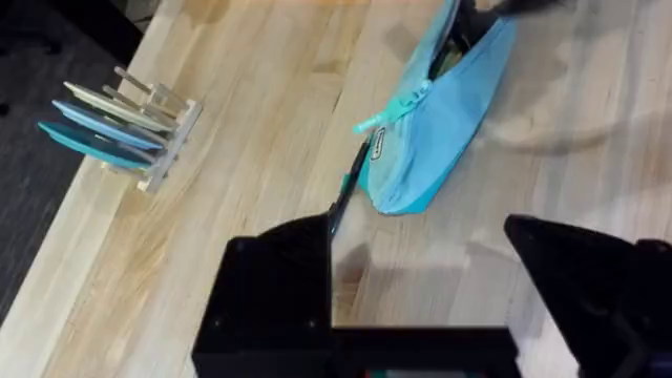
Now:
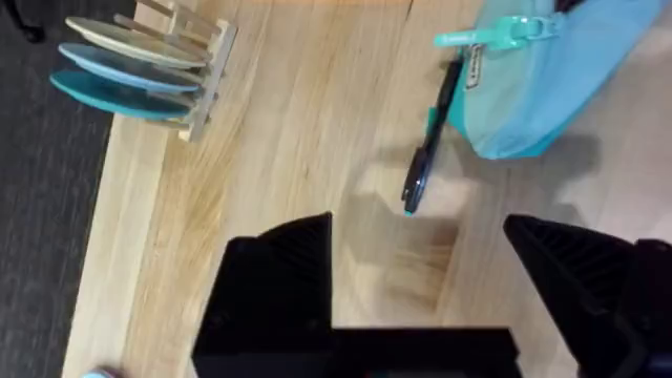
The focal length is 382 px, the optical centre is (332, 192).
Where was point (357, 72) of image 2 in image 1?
[293, 147]
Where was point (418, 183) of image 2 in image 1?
[331, 230]
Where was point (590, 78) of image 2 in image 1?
[448, 156]
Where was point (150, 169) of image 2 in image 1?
[103, 215]
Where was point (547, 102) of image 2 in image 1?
[419, 169]
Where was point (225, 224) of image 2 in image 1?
[165, 265]
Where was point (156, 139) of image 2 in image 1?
[115, 188]
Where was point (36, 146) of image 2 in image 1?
out of view
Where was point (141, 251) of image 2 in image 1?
[77, 291]
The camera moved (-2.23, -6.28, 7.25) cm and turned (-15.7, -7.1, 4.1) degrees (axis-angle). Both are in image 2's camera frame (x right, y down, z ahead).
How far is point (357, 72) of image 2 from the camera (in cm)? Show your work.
Match in image 1: (293, 147)
Lens distortion: small
Without the rotation = (293, 147) rotated by (15.7, 7.1, -4.1) degrees = (332, 36)
Parallax in y = 36 − 72 = -36 px
Pixels from centre = 36 − 192 = -156 px
Depth = (focal length × move down − pixels from centre × move ahead) ÷ parallax = (382 × (-6.28) − (-156) × 7.25) ÷ (-36) = (-2398.96 − (-1131)) ÷ (-36) = -1267.96 ÷ (-36) = 35.2 cm
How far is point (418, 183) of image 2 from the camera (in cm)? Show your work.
Match in image 1: (331, 230)
Lens distortion: small
Without the rotation = (331, 230) rotated by (15.7, 7.1, -4.1) degrees = (378, 123)
Parallax in y = 123 − 183 = -60 px
Pixels from centre = 123 − 192 = -69 px
Depth = (focal length × move down − pixels from centre × move ahead) ÷ parallax = (382 × (-6.28) − (-69) × 7.25) ÷ (-60) = (-2398.96 − (-500.25)) ÷ (-60) = -1898.71 ÷ (-60) = 31.6 cm
